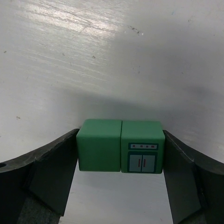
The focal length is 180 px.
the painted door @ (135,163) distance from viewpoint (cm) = 12.4
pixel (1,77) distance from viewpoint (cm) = 14.4
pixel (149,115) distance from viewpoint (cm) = 14.5
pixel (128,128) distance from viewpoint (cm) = 13.1
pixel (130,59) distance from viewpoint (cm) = 13.1
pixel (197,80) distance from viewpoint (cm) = 13.2
